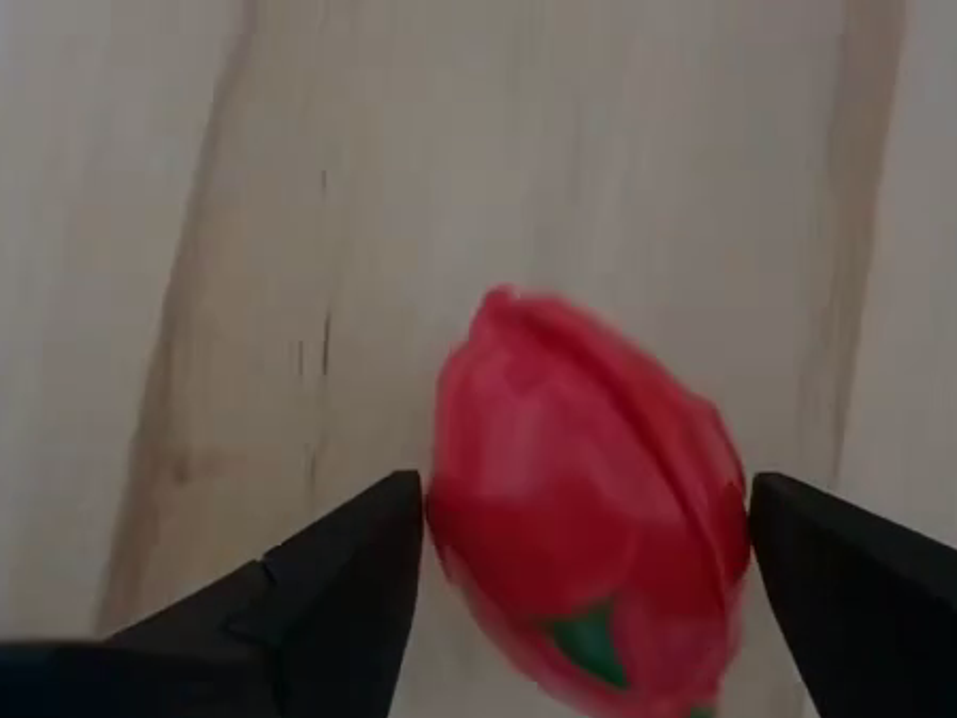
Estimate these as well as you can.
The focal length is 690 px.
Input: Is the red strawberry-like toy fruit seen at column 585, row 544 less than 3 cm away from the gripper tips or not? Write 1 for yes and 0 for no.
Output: 1
